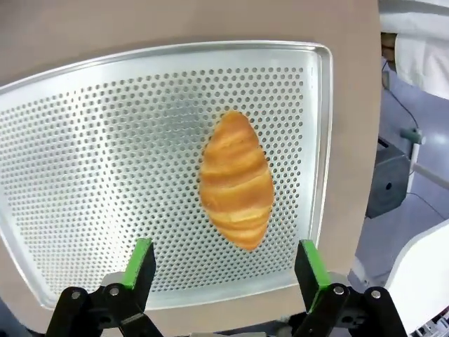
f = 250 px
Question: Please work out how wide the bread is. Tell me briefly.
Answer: Close to 6.7 centimetres.

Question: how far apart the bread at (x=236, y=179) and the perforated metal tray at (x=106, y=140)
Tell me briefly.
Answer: Around 12.9 centimetres, point to point.

